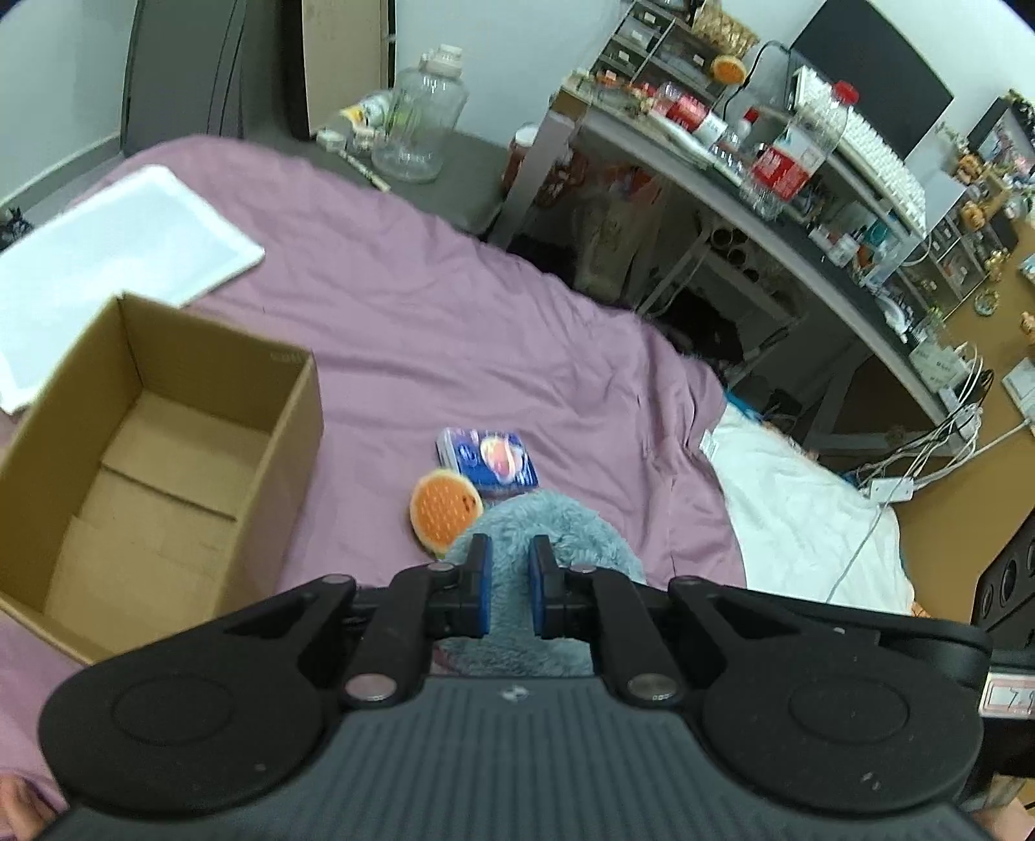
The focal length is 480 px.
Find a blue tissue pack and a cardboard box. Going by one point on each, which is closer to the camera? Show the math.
Blue tissue pack: pixel (493, 459), depth: about 37.0 cm
Cardboard box: pixel (156, 471), depth: about 25.8 cm
Comparison: 25.8 < 37.0
Closer: cardboard box
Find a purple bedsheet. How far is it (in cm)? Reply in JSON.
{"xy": [425, 328], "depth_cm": 45.1}
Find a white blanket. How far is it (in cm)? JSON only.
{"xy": [799, 521], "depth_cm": 55.6}
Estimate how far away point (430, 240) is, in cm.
52.0
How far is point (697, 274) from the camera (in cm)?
103.4
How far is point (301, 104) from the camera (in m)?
0.598
